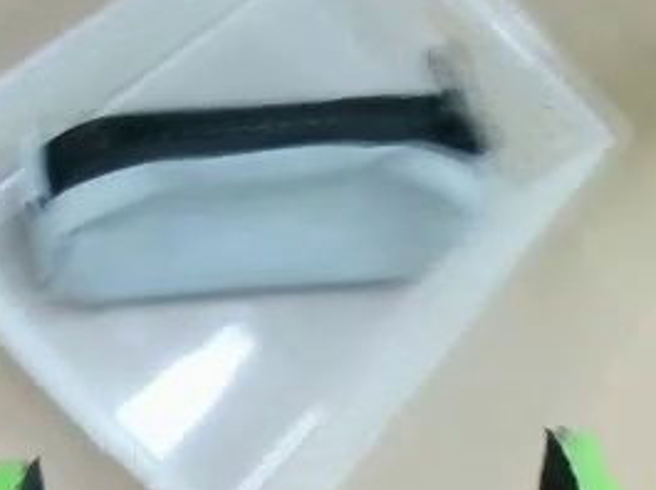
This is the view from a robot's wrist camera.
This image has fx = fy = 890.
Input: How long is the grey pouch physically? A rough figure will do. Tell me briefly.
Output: About 20 cm.
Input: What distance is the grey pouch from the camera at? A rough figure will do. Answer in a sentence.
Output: It's 38 cm away.
